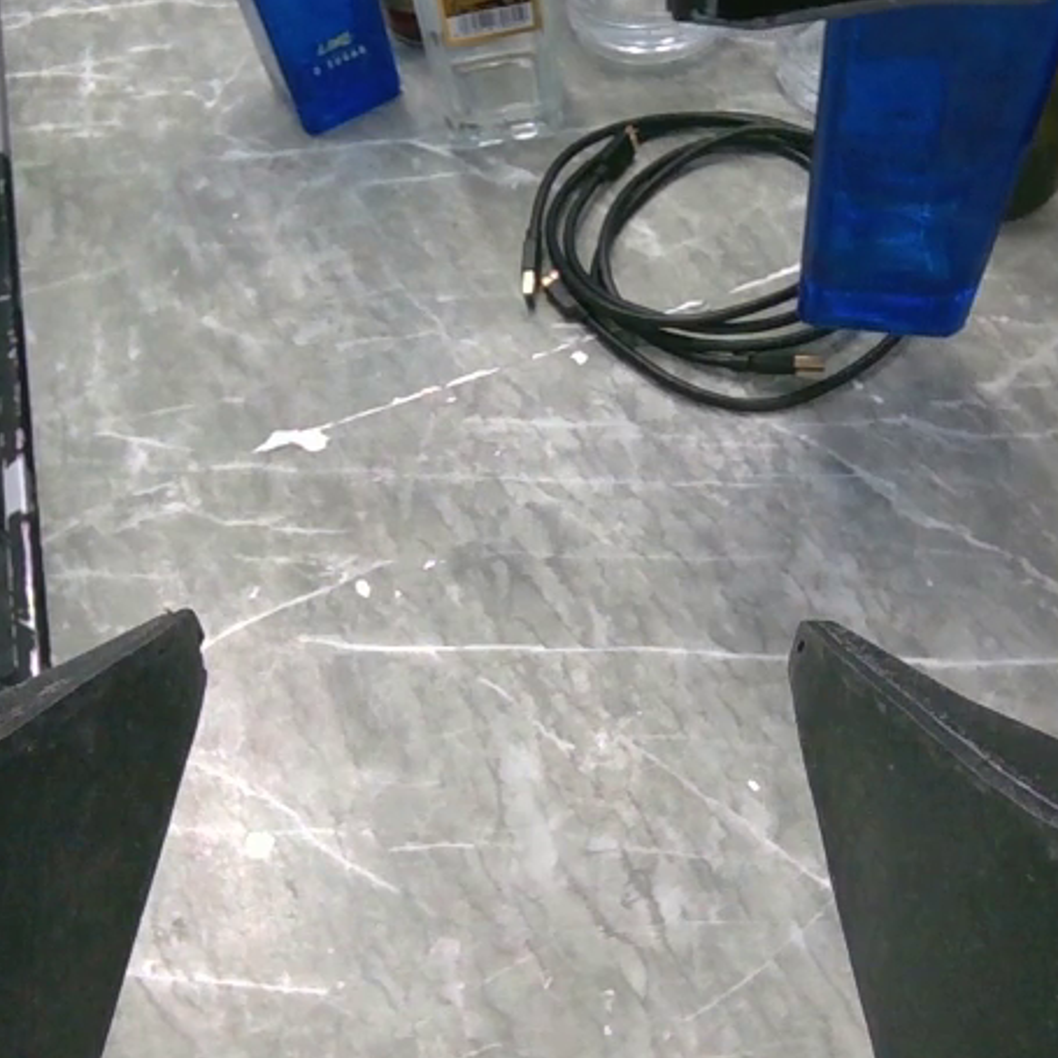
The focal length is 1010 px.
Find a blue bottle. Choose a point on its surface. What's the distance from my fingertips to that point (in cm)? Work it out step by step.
Where the fingertips would meet: pixel (490, 643), depth: about 14.9 cm
Blue bottle: pixel (940, 68), depth: about 27.9 cm
Ahead = object depth - fingertip depth = 27.9 - 14.9 = 13.0 cm
Right of the fingertips: about 12.0 cm
Down from the fingertips: about -14.3 cm
Total distance = sqrt(ahead^2 + right^2 + down^2) = sqrt(13.0^2 + 12.0^2 + (-14.3)^2) = 22.7 cm
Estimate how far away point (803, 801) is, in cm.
35.7
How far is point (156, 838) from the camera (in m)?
0.134
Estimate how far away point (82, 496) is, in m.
0.456
